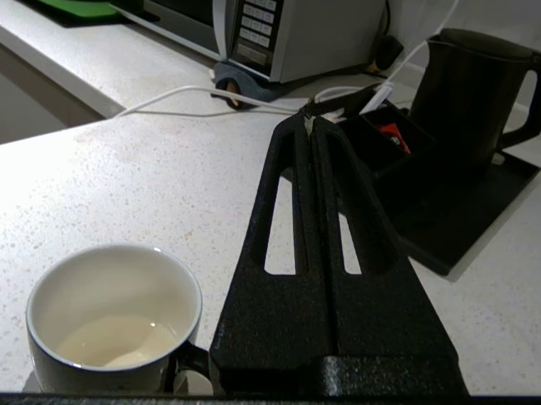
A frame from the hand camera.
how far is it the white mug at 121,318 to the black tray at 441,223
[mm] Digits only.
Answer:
378
